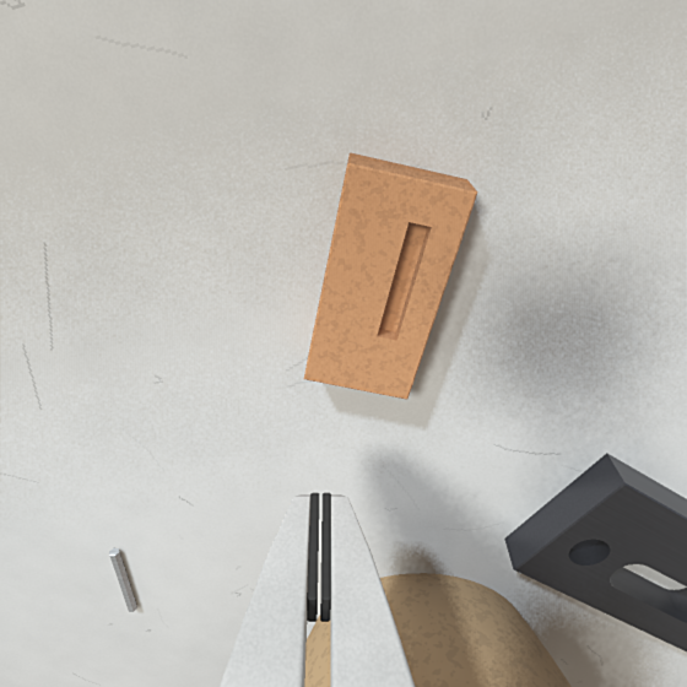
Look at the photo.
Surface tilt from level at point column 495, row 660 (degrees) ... 75
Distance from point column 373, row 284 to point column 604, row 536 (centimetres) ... 13.1
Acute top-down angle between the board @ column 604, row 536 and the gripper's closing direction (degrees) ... 30
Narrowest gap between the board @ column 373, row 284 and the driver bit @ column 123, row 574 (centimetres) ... 13.3
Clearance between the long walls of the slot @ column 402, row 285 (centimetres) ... 0.6
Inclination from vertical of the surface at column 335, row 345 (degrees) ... 90
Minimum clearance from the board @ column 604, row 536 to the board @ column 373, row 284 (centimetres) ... 8.1
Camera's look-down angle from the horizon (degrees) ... 60
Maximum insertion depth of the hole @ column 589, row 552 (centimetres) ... 0.7
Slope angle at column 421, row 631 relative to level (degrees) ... 73
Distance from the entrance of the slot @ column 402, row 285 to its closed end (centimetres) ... 0.5
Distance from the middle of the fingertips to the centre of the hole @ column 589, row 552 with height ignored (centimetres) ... 11.3
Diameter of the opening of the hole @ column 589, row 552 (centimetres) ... 1.5
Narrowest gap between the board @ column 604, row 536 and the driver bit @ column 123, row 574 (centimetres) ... 16.5
